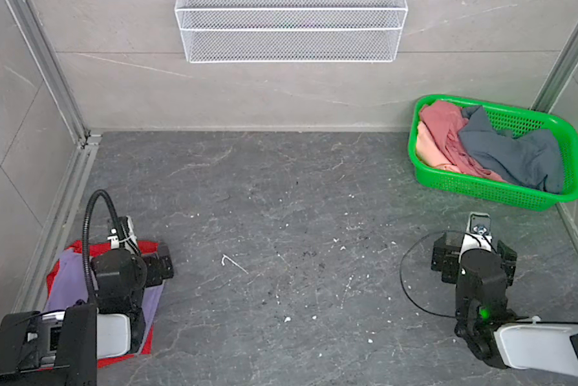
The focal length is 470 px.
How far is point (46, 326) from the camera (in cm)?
52.0
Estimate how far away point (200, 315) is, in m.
0.92
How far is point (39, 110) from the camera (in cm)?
107.0
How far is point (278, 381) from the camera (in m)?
0.84
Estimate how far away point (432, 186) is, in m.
1.10
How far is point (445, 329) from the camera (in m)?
0.90
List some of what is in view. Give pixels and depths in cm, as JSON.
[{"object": "green plastic basket", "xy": [505, 118], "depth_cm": 115.9}, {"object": "pink t shirt", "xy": [439, 143], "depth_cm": 105.9}, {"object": "white wire mesh shelf", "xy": [210, 24], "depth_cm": 89.5}, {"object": "dark grey t shirt", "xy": [533, 160], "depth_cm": 108.0}]
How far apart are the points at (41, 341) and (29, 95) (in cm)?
71.7
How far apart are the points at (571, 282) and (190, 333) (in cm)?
77.6
